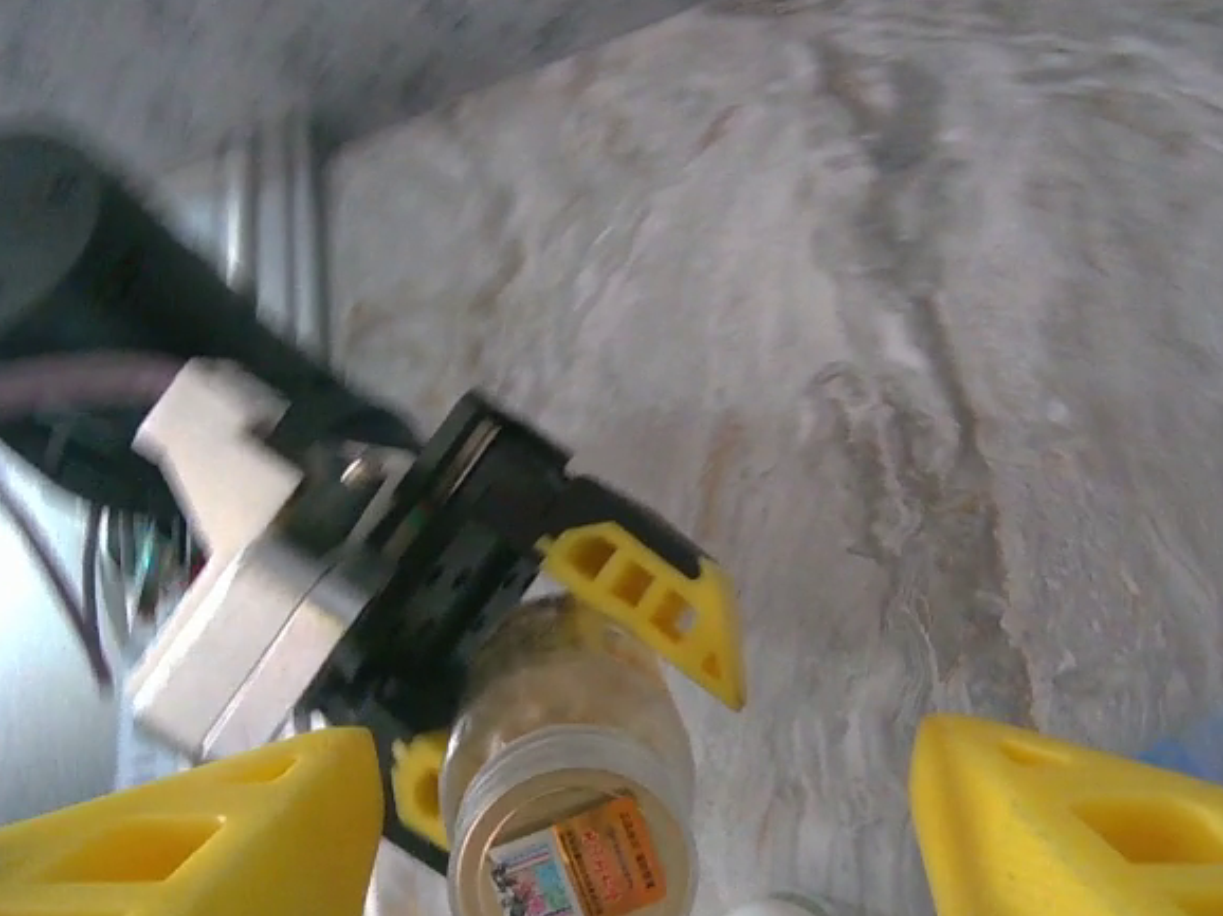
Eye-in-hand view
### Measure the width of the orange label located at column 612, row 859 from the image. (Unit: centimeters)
1.3 centimeters

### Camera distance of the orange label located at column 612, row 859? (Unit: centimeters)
12.9 centimeters

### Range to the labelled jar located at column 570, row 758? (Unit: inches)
5.1 inches

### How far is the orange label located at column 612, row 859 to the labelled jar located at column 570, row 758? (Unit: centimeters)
1.7 centimeters

